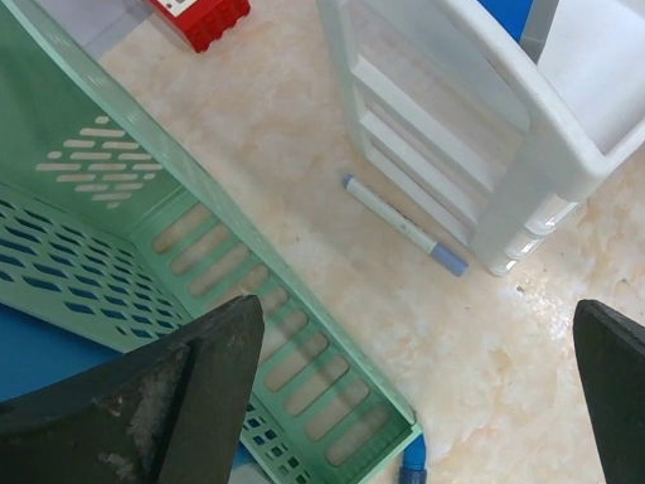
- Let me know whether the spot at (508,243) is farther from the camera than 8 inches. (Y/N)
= Y
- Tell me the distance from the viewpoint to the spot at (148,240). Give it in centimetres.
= 46.2
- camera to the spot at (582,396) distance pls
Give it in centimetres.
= 38.4
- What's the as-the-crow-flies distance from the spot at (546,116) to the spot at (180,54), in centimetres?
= 39.2
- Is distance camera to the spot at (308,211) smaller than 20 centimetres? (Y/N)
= N
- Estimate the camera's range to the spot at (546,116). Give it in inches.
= 7.3
